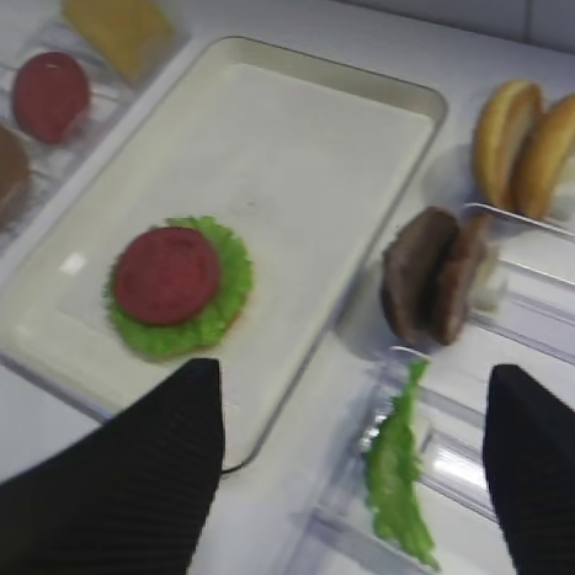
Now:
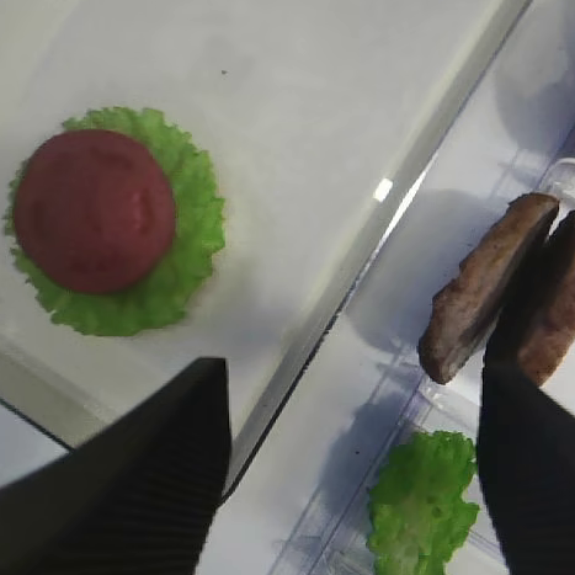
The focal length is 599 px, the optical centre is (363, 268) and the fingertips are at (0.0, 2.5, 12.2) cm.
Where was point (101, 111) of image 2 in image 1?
[173, 219]
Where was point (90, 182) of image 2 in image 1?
[164, 256]
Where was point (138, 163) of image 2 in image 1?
[197, 243]
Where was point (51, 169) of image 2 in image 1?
[138, 251]
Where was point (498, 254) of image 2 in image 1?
[416, 224]
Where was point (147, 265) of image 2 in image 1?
[200, 301]
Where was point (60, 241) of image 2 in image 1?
[143, 293]
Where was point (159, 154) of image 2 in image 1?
[210, 239]
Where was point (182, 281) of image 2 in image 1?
[223, 313]
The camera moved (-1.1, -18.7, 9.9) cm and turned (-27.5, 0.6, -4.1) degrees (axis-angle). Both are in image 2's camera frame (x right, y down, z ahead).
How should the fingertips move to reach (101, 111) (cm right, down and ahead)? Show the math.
Same point in image 1: (173, 219)
Lens distortion: small
With the camera's turn undone = (173, 219) rotated by (27.5, -0.6, 4.1) degrees = (147, -127)
Shift in y = -127 - 111 = -238 px
Pixels from centre = -127 - 268 = -395 px
Depth = (focal length × move down - pixels from centre × move ahead) / shift = (599 × (-18.7) - (-395) × 9.9) / (-238) = (-11201.3 - (-3910.5)) / (-238) = -7290.8 / (-238) = 30.6 cm
Right of the camera ≈ -13.2 cm
Down from the camera ≈ -7.9 cm
Offset = (right, down, depth) - fingertips = (-13.2, -7.9, 30.6) - (0.0, 2.5, 12.2) = (-13.2, -10.4, 18.4) cm
Between the fingers? no
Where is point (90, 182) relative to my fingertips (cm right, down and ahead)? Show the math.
Same point in image 1: (164, 256)
Lens distortion: small
With the camera's turn undone = (164, 256) rotated by (27.5, -0.6, 4.1) degrees = (140, -78)
Shift in y = -78 - 182 = -260 px
Pixels from centre = -78 - 268 = -346 px
Depth = (focal length × move down - pixels from centre × move ahead) / shift = (599 × (-18.7) - (-346) × 9.9) / (-260) = (-11201.3 - (-3425.4)) / (-260) = -7775.9 / (-260) = 29.9 cm
Right of the camera ≈ -13.5 cm
Down from the camera ≈ -4.2 cm
Offset = (right, down, depth) - fingertips = (-13.5, -4.2, 29.9) - (0.0, 2.5, 12.2) = (-13.5, -6.7, 17.7) cm
Between the fingers? no
